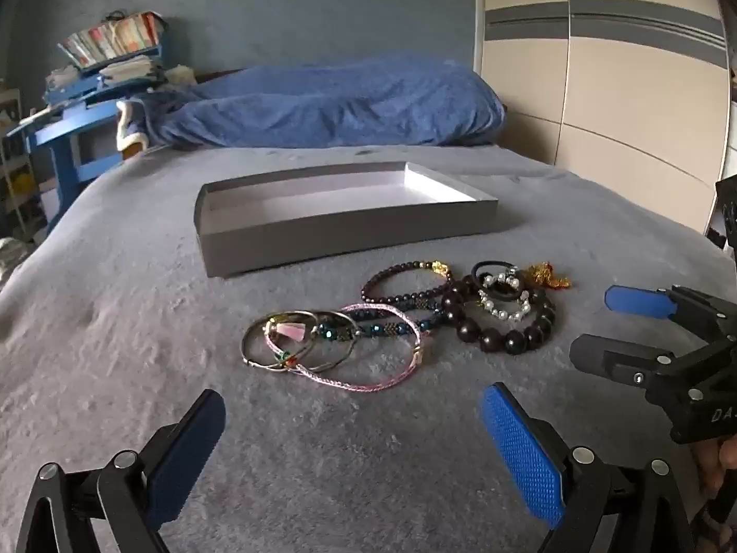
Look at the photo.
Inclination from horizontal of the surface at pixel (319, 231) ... 87°
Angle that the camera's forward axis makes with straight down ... 59°
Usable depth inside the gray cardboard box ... 3.5 cm
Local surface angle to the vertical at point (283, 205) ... 87°
